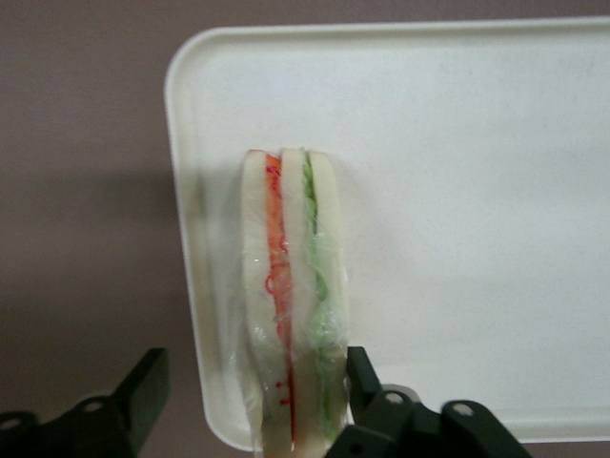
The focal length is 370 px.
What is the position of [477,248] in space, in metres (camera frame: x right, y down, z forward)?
(0.107, 0.009, 0.232)

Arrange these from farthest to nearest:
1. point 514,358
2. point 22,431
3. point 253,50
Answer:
point 514,358 → point 253,50 → point 22,431

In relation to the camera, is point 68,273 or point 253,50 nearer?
point 253,50

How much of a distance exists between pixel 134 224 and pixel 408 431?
0.645 feet

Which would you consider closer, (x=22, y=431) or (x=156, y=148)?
(x=22, y=431)

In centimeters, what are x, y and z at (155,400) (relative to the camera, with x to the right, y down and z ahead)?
(-5.6, 6.1, 13.5)

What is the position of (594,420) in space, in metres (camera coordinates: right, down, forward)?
(0.205, 0.133, 0.264)

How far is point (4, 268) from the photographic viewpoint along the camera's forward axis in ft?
0.78

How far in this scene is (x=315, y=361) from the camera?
0.14 metres

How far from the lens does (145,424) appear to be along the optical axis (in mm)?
125

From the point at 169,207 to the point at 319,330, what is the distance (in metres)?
0.14

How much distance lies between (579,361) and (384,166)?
19.3cm

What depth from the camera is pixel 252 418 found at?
14.5 cm

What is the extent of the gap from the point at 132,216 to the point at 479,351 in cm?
24.5

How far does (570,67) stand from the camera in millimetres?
206

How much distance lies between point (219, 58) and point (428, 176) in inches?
5.41

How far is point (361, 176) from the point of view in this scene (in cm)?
22.1

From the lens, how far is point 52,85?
8.25 inches

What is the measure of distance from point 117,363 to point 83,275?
6.6 centimetres

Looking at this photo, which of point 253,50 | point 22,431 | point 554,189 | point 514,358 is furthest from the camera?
point 514,358

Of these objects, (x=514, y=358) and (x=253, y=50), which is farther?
(x=514, y=358)

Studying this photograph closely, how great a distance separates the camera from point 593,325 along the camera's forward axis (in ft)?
0.81

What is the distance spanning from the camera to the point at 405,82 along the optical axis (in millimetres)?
208
